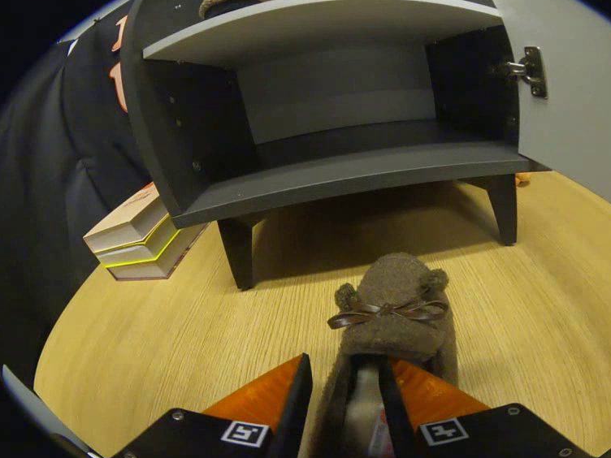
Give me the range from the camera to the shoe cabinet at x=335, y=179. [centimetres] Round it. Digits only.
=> 22
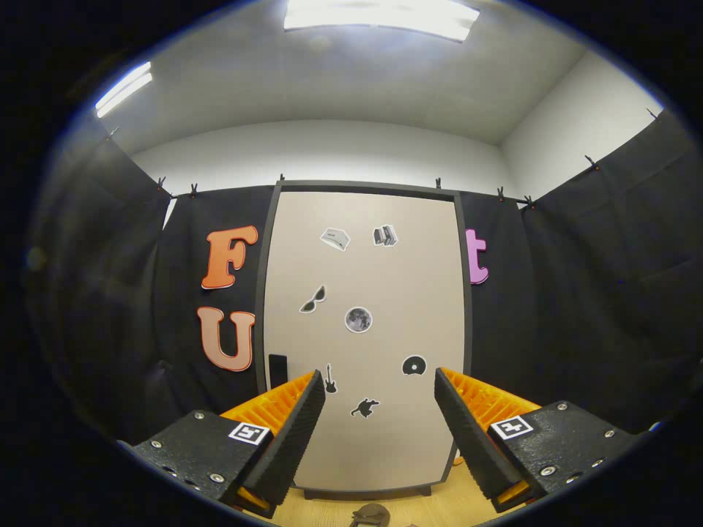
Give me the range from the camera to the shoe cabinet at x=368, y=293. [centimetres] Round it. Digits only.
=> 39
